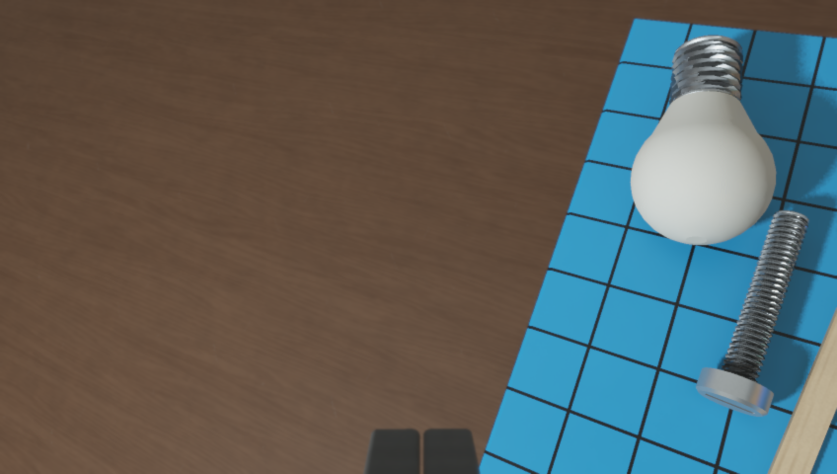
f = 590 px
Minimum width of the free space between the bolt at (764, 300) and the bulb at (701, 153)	0.5cm
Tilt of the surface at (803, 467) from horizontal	0°
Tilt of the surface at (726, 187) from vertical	54°
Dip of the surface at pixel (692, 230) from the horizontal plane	75°
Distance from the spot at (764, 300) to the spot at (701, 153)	5.7cm
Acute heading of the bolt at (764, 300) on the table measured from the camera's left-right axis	64°
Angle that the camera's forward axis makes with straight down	28°
